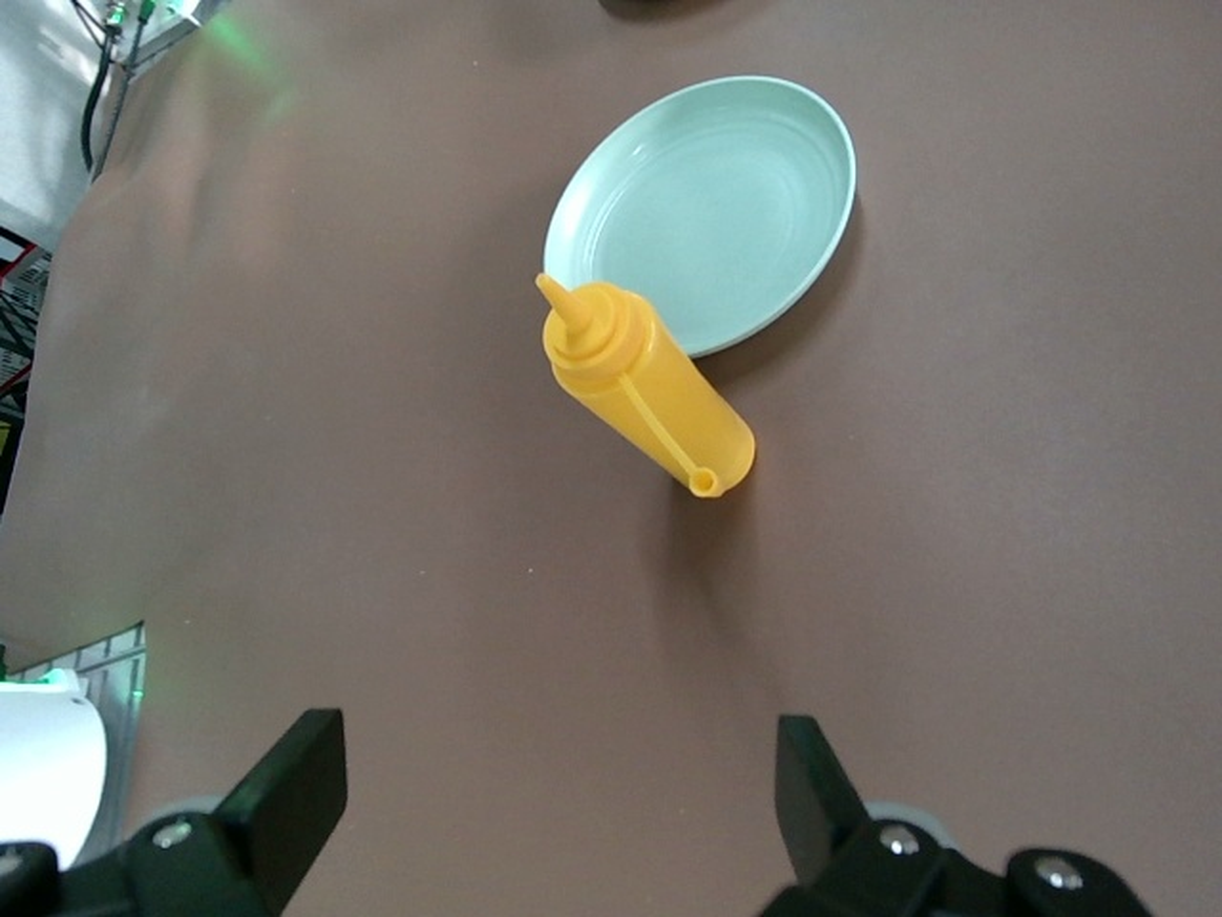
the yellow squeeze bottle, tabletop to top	6.1 inches
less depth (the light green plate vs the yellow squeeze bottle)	the yellow squeeze bottle
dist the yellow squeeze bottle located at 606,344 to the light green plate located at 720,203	9.0 inches
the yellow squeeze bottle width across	1.6 inches
